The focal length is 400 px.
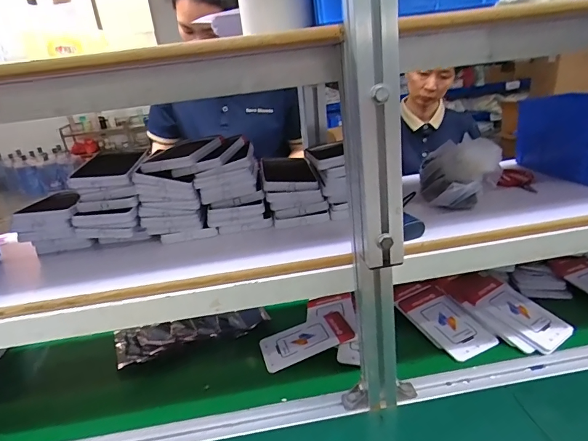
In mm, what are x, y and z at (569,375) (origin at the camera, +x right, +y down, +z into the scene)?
(399, 225, 585)

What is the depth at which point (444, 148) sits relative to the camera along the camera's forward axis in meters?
0.686

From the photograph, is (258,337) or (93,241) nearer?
(93,241)

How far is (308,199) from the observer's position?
63.6 centimetres

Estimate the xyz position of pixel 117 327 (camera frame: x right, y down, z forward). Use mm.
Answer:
(-223, 136, 511)

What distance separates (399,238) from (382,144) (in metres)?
0.104

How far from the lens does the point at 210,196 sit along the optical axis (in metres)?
0.628

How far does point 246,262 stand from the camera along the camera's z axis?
659 millimetres

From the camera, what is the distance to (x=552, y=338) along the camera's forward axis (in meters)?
0.650

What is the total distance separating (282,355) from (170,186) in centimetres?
33.3

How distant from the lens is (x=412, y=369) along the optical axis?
25.57 inches

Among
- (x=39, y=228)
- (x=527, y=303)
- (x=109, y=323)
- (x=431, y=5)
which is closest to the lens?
(x=431, y=5)

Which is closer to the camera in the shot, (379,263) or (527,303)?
(379,263)

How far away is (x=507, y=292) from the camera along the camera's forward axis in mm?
726

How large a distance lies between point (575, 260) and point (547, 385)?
1.079 feet

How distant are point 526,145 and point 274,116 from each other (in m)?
0.623

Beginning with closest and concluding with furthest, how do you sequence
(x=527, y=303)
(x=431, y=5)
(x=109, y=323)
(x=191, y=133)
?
(x=431, y=5) < (x=109, y=323) < (x=527, y=303) < (x=191, y=133)

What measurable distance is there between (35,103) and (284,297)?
37.8cm

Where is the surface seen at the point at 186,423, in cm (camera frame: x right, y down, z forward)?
(-15.9, 29.9, 59.3)

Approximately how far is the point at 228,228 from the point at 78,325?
247 mm

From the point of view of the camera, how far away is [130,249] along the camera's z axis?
25.42 inches

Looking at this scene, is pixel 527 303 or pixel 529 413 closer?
pixel 529 413

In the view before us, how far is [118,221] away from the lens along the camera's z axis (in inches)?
23.75
